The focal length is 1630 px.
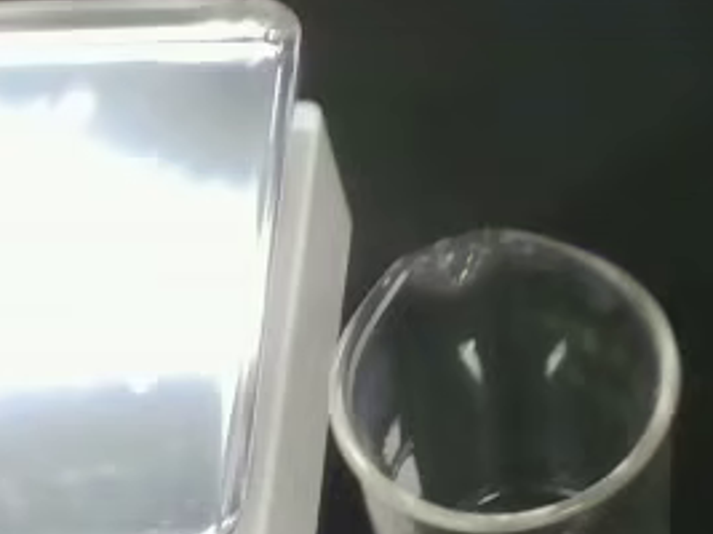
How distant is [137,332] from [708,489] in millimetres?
144

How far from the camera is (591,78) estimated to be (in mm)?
483

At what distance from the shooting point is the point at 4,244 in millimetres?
384

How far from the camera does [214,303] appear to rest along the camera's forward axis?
14.32 inches

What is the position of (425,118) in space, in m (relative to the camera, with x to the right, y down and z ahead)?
(0.020, -0.044, 0.482)

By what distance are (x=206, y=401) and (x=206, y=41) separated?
0.347 ft

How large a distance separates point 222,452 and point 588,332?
0.266 feet

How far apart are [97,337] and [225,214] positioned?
4.1cm

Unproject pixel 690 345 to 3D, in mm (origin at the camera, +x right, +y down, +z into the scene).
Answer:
(87, 20, 422)

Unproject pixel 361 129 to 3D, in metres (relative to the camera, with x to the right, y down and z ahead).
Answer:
(0.002, -0.040, 0.483)

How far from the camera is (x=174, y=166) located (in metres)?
0.39

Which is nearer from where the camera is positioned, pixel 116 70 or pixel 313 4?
pixel 116 70

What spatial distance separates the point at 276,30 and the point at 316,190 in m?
0.04

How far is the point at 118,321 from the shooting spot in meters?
0.36

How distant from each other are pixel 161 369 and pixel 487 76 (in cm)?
17.6

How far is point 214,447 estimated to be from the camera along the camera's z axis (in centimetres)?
33.9

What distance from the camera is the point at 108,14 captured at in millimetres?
421

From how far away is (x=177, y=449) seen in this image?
341 mm

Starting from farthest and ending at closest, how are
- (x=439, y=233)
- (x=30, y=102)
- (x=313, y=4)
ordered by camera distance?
1. (x=313, y=4)
2. (x=439, y=233)
3. (x=30, y=102)

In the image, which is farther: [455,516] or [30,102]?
[30,102]

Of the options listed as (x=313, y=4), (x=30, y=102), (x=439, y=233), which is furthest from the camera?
(x=313, y=4)

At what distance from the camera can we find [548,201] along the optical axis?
45.7 cm
